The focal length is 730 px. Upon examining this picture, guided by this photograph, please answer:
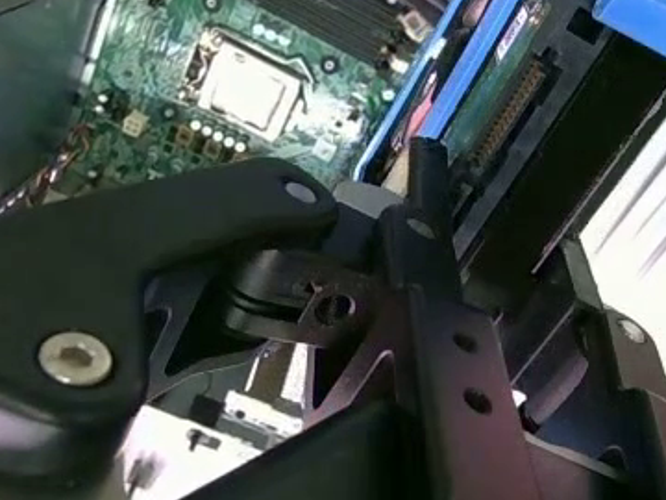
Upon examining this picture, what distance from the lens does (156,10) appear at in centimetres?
43.7

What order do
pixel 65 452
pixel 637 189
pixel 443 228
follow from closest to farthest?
1. pixel 65 452
2. pixel 443 228
3. pixel 637 189

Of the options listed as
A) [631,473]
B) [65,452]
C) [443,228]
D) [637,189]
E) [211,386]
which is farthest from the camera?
[637,189]

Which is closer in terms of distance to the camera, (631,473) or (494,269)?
(631,473)

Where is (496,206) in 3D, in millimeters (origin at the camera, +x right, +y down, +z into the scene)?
(30, -8, 131)

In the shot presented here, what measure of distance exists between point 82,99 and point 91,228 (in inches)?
16.57

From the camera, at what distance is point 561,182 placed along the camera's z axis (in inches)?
5.02

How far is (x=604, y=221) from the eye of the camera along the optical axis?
0.478 meters

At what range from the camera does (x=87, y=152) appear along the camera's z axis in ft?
1.610

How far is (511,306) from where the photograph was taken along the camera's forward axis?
5.45 inches

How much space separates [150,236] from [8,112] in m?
0.339

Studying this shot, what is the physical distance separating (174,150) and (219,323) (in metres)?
0.389

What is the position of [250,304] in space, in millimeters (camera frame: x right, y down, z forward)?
(-12, 8, 108)

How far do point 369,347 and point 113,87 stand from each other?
40.6cm

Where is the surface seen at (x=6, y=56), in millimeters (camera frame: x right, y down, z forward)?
(-150, -89, 360)

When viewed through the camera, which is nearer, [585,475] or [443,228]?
[585,475]

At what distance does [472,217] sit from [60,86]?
1.235ft

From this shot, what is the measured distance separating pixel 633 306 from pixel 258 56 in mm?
310

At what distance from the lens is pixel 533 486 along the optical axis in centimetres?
7.4

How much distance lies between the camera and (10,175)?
43.9 cm

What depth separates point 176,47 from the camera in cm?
44.6

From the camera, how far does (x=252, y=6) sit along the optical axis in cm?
42.8

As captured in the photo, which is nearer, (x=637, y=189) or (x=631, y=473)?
(x=631, y=473)
